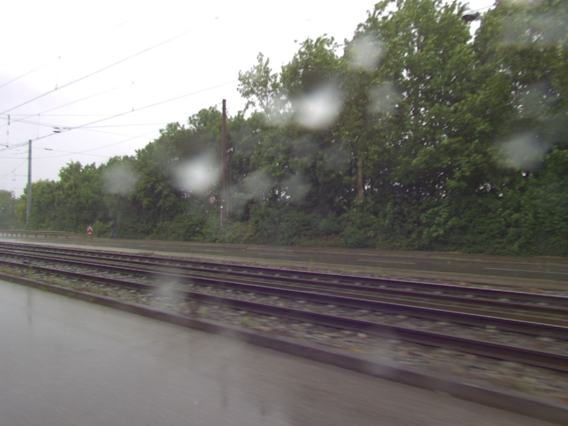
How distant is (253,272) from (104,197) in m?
42.8

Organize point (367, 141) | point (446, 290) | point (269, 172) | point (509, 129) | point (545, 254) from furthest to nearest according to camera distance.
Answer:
point (269, 172) → point (367, 141) → point (509, 129) → point (545, 254) → point (446, 290)

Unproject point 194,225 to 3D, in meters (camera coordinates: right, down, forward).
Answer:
(-7.72, 1.05, 39.33)

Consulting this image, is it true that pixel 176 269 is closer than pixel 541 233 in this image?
Yes

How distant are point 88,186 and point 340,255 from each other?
3546 centimetres

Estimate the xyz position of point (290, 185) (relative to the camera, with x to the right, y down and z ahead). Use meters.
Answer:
(0.42, -1.97, 33.90)

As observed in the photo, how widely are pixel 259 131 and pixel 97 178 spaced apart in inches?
870

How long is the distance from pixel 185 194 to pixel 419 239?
2880 centimetres

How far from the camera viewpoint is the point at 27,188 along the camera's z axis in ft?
198

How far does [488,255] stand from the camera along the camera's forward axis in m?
24.0

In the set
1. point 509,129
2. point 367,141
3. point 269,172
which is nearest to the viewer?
point 509,129

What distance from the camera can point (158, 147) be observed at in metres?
44.4

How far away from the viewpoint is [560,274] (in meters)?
22.1

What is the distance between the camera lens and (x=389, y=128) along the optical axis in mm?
27638

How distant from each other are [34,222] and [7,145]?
3639 cm

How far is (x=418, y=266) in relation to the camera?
26.5m

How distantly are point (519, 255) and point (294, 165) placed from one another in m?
15.5

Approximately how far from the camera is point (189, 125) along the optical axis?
4438cm

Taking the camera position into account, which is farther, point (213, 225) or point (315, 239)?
point (213, 225)

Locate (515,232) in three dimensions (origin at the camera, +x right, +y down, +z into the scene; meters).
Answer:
(11.49, 0.95, 23.17)

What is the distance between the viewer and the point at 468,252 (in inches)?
973

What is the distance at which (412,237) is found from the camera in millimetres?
26720

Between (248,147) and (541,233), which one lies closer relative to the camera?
(541,233)
